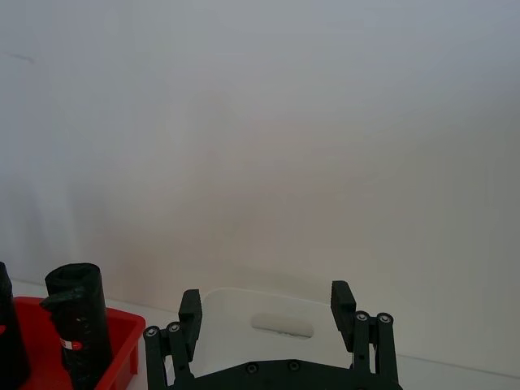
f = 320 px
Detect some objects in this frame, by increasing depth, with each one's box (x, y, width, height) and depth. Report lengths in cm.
- black plastic bag roll: [41, 263, 71, 127]; 29.4 cm
- red plastic bin: [14, 297, 131, 93]; 40.1 cm
- white plastic cutting board: [191, 288, 329, 102]; 40.2 cm

